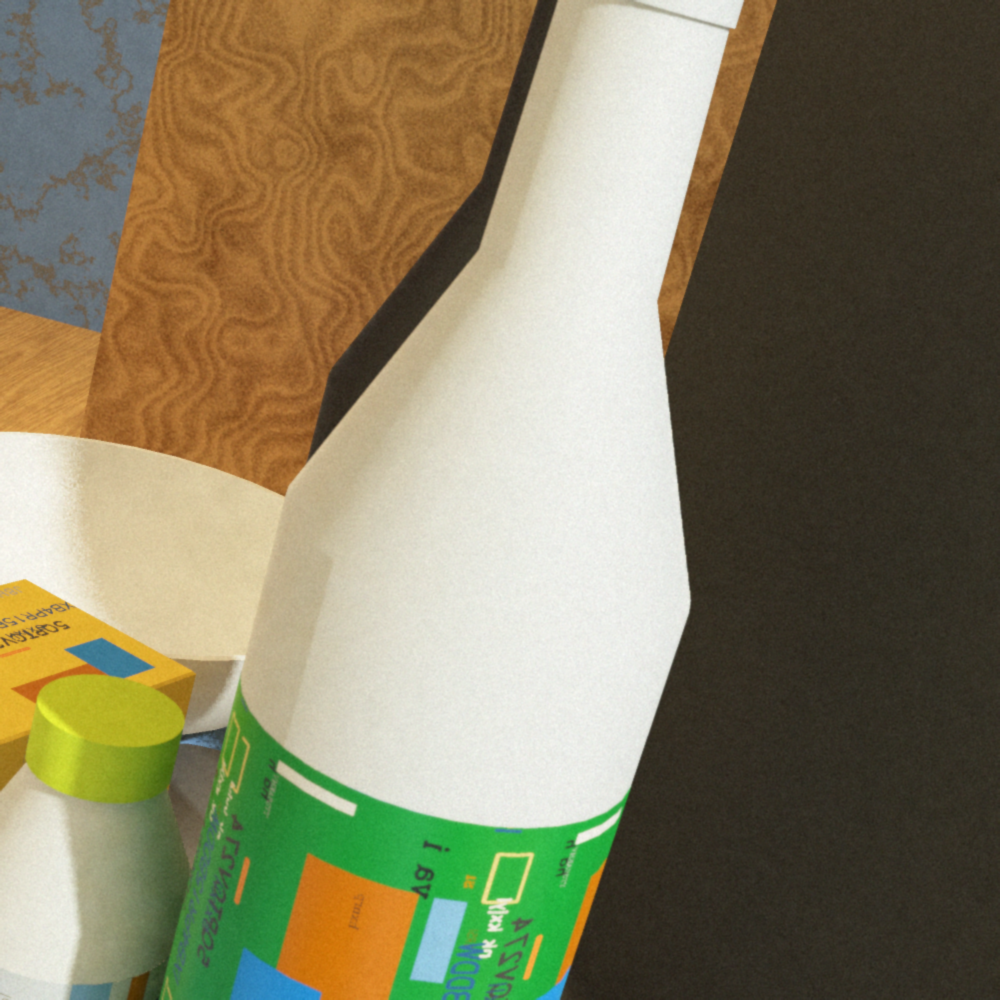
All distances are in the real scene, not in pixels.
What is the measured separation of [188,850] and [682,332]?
0.728 feet

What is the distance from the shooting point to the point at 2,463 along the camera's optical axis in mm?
672

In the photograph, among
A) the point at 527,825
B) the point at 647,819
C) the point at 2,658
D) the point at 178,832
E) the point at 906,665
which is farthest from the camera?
the point at 647,819

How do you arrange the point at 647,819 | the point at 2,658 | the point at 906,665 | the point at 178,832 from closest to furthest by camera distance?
the point at 178,832
the point at 906,665
the point at 2,658
the point at 647,819

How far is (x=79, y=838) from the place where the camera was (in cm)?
33.9

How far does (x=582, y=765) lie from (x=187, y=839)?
279 millimetres

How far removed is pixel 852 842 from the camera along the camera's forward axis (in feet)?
1.41

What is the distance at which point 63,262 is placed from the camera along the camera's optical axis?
3864 millimetres

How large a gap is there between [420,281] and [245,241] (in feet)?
1.92

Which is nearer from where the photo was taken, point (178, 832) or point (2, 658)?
point (178, 832)

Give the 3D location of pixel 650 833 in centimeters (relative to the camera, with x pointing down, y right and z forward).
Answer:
(9.9, 4.5, 50.5)

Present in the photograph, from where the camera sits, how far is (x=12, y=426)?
3.18m

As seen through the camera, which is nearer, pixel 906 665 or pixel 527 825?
pixel 527 825

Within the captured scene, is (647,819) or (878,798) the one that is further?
(647,819)

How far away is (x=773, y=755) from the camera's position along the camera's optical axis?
0.46 meters

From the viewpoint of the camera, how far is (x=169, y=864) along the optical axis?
0.35 m

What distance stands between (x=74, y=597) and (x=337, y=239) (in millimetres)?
329

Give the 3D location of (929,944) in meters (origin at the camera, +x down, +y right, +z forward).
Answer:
(0.106, 0.102, 0.406)

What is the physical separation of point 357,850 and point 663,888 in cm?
22.7

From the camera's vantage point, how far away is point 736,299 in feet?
1.61

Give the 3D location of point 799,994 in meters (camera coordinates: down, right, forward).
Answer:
(0.129, 0.078, 0.443)

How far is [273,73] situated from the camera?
2.984 feet

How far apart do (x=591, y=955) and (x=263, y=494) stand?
25.1 cm
